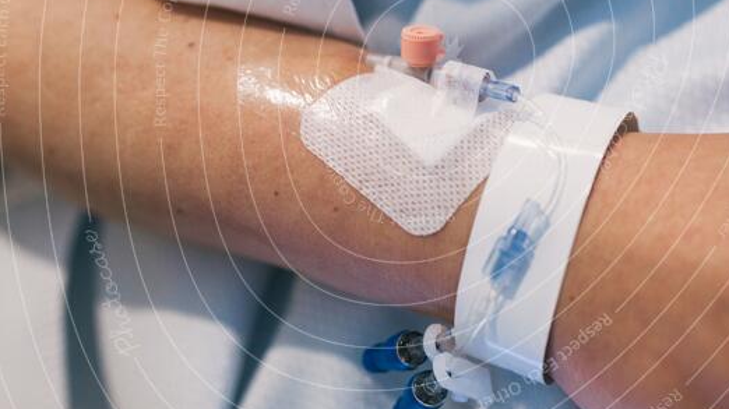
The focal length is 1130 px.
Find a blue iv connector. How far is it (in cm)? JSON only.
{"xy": [516, 249], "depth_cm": 25.2}
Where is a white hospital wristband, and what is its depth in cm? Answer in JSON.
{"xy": [557, 242], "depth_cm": 25.1}
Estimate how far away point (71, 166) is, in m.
0.265
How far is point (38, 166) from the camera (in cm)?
26.8
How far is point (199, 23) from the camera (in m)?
0.268
